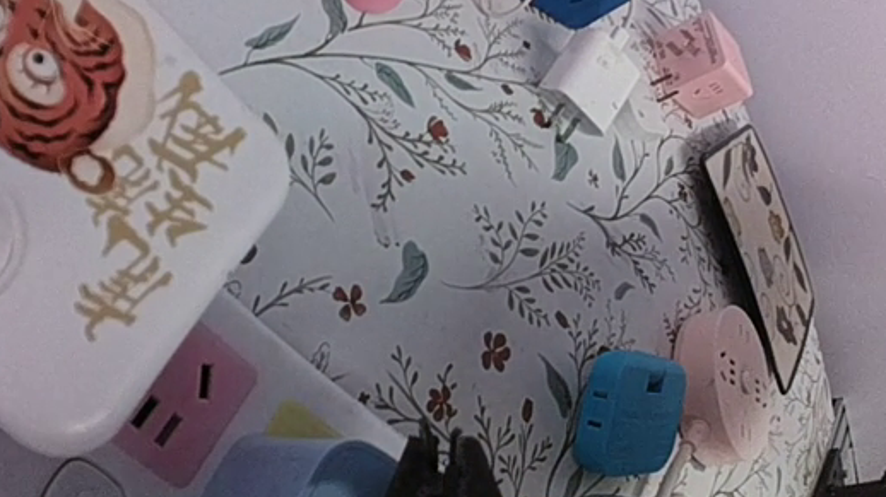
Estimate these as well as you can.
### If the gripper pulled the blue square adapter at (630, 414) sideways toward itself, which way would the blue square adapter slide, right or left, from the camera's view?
Left

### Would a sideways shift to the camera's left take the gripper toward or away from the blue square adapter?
Away from

